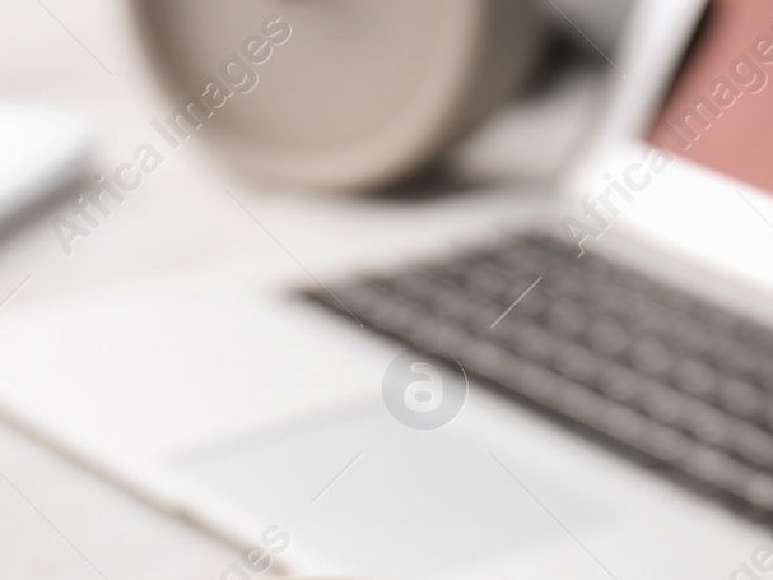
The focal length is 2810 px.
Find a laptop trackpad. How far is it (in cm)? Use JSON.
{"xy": [391, 491], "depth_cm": 71.6}
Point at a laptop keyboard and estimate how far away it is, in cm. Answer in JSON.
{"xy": [748, 412], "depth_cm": 76.3}
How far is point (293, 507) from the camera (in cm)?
70.8
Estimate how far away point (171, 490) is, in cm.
71.6
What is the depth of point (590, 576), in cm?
67.6
